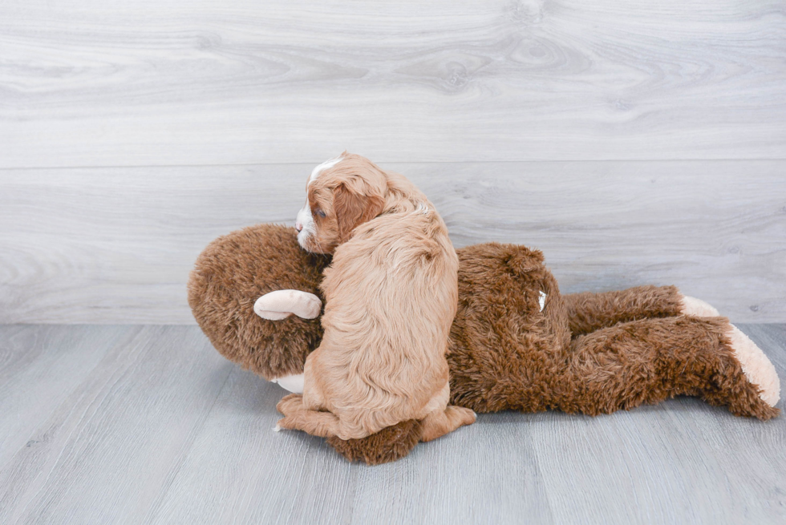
From the camera, how far is the brown stuffed animal (centimetres)?
Answer:
Approximately 77.2 cm
Does the cavapoo puppy or the spot at pixel x=288, y=54 sit farther from the camera?
Answer:
The spot at pixel x=288, y=54
depth from camera for the spot at pixel x=361, y=78
Measure in centimetres.
Answer:
Approximately 85.8 cm
Give me the range from the camera to the spot at pixel x=671, y=38. Measure in centimetres.
Answer:
Approximately 83.7 cm
